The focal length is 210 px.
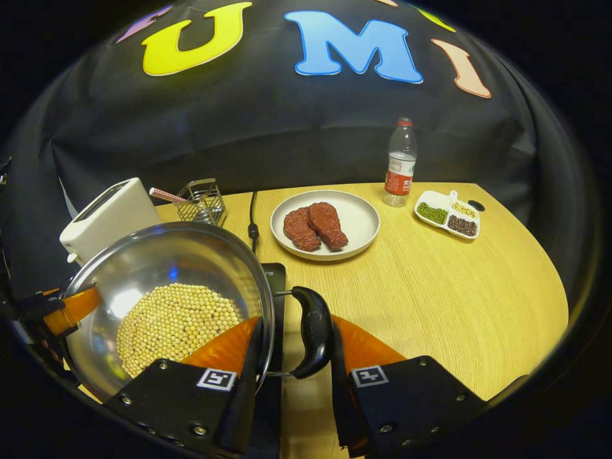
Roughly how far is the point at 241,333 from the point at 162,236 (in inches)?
6.98

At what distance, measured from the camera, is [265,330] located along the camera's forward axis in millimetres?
112

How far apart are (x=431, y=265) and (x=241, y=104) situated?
53.8 centimetres

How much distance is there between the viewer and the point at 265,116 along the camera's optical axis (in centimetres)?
40.0

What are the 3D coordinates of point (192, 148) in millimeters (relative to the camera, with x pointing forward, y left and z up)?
(430, 286, 240)

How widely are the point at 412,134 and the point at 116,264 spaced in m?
0.567

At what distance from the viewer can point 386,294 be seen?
269 mm

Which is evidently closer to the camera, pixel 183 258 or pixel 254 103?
pixel 183 258

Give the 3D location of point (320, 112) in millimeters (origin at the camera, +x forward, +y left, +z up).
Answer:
(403, -41, 308)

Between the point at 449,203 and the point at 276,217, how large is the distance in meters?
0.416

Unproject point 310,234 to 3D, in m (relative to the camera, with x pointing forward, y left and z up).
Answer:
(0.349, -0.008, -0.011)

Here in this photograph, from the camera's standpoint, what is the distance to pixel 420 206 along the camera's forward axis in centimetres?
41.3

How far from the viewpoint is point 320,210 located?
1.299 ft

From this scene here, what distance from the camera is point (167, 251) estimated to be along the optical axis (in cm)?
20.6

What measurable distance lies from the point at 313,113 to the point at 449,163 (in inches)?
16.89

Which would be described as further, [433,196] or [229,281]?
[433,196]

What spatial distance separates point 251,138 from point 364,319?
479mm

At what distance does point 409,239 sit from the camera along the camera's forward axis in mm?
354

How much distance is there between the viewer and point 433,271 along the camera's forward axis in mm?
289

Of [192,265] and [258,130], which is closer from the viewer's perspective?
[192,265]

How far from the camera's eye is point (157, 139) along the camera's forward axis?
0.392 metres
